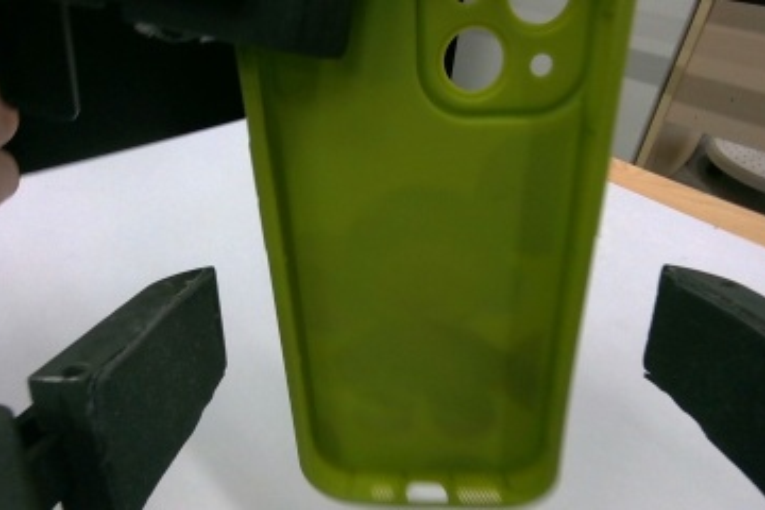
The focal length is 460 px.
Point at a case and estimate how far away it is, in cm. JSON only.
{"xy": [423, 245], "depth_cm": 9.7}
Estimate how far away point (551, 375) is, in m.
0.109
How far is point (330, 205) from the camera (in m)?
0.095
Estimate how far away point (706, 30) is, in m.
1.160
